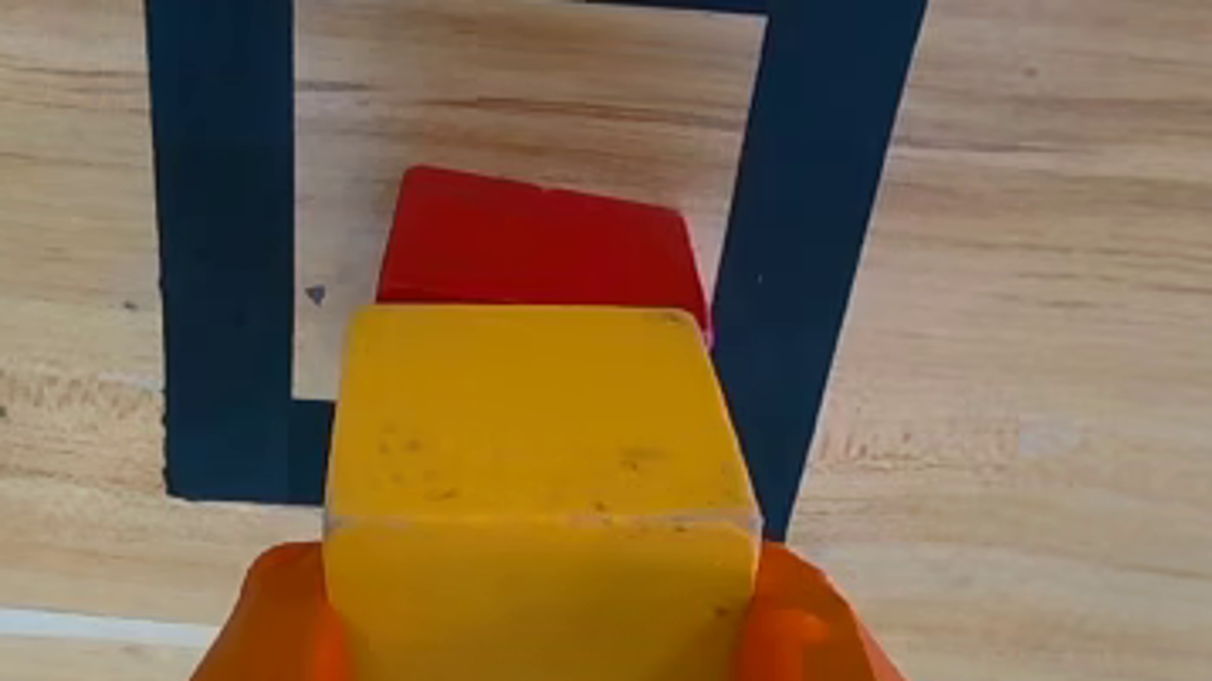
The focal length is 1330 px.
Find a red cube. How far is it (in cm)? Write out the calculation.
Pixel: (539, 245)
Edges: (389, 233), (696, 262)
Apparent size = √((696 − 389)² + (262 − 233)²) = 308 px
Actual size ≈ 4.1 cm
Distance = focal length × actual size / apparent size = 1330 × 4.1 / 308 = 17.7 cm
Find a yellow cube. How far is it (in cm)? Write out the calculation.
Pixel: (529, 550)
Edges: (326, 555), (756, 555)
Apparent size = 756 − 326 = 430 px
Actual size ≈ 4.1 cm
Distance = focal length × actual size / apparent size = 1330 × 4.1 / 430 = 12.7 cm
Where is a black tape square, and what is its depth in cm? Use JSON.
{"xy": [225, 184], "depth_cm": 18.9}
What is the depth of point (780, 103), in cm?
18.0
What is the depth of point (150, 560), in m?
0.226
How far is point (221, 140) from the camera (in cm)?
18.5
